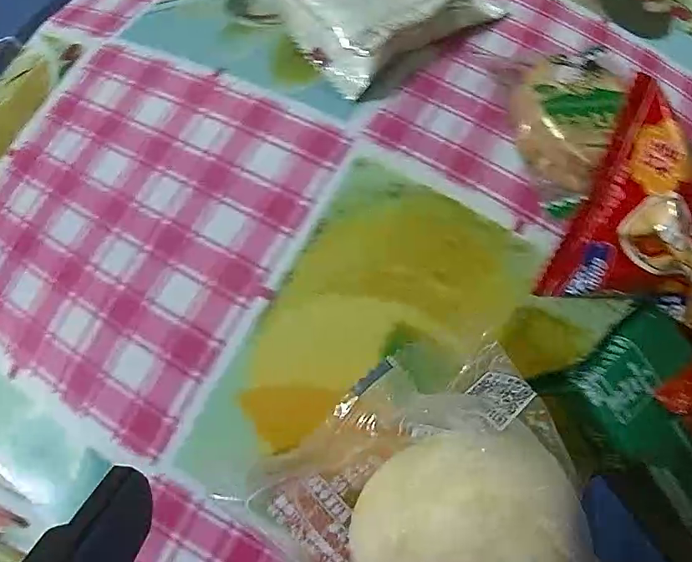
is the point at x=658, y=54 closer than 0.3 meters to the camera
Yes
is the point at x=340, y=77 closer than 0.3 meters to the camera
Yes
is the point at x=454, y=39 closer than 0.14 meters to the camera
No
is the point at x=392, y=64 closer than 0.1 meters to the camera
No
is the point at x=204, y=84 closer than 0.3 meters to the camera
Yes
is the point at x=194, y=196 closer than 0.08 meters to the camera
No
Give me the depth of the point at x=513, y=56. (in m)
Approximately 0.189 meters
